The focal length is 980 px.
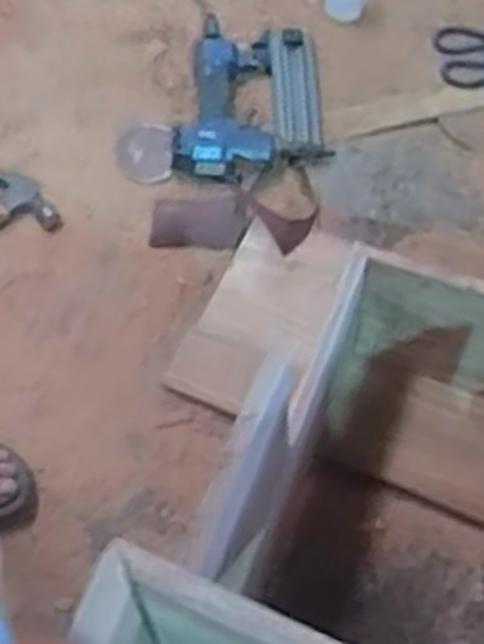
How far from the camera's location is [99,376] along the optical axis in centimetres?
117.9

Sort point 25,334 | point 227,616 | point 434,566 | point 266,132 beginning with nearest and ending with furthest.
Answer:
1. point 227,616
2. point 434,566
3. point 25,334
4. point 266,132

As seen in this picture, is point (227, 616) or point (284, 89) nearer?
point (227, 616)

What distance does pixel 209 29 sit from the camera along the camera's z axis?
140.4 cm

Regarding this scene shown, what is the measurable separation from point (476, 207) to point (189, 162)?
37.6 centimetres

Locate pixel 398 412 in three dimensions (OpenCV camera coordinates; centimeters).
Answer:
(17.7, 10.4, 113.4)

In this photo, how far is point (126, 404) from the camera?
1.16 meters

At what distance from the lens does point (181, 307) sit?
1222 mm

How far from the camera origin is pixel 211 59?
1.37 m

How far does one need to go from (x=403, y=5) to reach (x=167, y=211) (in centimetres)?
48.9

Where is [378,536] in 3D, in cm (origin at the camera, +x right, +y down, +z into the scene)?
(14.8, 23.5, 108.7)

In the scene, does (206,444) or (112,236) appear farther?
(112,236)

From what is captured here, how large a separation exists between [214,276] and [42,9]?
563 millimetres

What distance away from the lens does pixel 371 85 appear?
137.4cm

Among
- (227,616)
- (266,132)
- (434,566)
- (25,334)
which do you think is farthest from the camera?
(266,132)

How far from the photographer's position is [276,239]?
1.24 meters

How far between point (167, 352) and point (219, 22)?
53.7 centimetres

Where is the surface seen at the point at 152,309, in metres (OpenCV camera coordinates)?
(-0.113, -0.016, 1.228)

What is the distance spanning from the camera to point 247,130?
133.0 centimetres

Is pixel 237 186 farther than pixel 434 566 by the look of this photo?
Yes

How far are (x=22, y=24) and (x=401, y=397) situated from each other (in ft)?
2.60

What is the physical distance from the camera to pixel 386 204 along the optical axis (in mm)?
1305

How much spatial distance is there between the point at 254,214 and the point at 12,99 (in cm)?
41.6
